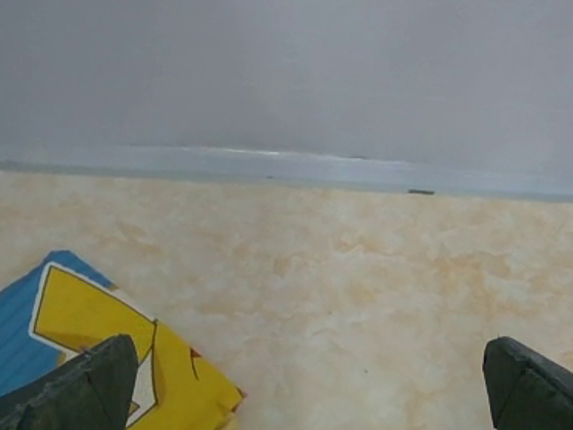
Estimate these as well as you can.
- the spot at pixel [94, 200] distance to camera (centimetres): 54.9
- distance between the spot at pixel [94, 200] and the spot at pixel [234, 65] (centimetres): 17.4
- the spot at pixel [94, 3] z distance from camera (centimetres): 46.7
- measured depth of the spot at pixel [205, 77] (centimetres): 52.4
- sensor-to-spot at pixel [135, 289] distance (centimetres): 50.0
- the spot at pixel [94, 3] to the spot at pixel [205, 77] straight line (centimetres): 10.2
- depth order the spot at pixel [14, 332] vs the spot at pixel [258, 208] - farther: spot at pixel [258, 208]
